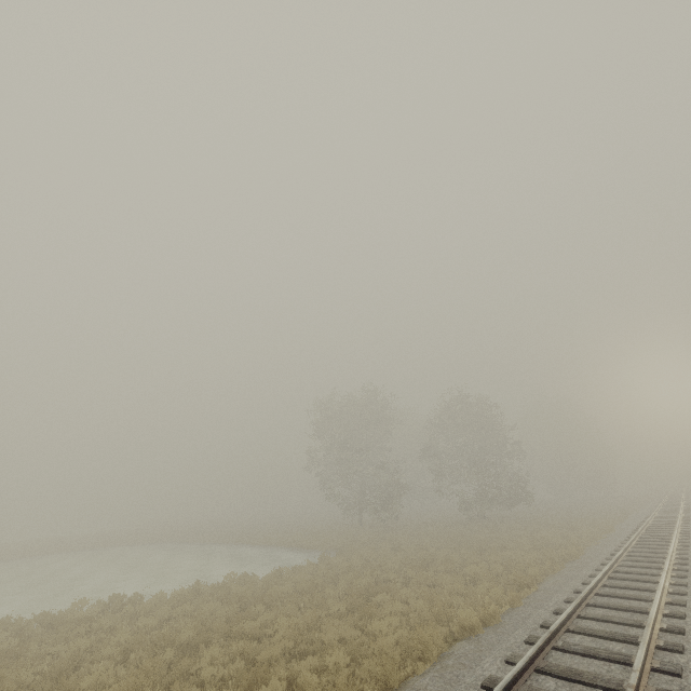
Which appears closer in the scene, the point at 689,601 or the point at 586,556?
the point at 689,601

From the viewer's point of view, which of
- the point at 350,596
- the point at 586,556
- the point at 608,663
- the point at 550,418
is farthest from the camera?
the point at 550,418

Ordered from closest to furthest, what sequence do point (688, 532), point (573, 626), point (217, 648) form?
point (573, 626)
point (217, 648)
point (688, 532)

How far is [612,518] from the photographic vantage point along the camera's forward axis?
92.2 feet

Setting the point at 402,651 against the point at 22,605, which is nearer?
the point at 402,651

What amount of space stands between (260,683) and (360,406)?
2893 cm

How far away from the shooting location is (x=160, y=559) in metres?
26.2

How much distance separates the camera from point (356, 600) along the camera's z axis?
37.3ft

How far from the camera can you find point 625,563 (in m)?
13.3

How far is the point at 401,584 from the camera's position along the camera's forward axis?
551 inches

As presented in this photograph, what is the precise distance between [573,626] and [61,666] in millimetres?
12048

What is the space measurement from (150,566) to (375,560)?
55.0 ft

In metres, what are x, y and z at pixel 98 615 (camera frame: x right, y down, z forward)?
(-8.72, 9.56, 12.21)

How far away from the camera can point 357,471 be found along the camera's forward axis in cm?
3347

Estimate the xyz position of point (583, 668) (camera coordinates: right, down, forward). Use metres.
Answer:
(4.26, 5.78, 6.18)

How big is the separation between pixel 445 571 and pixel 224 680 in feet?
34.8

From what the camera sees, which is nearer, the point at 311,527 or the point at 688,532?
the point at 688,532

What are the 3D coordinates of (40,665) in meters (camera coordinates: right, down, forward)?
(-7.81, 8.20, 8.85)

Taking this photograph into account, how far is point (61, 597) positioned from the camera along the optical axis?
695 inches

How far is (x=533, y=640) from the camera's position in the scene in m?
7.25
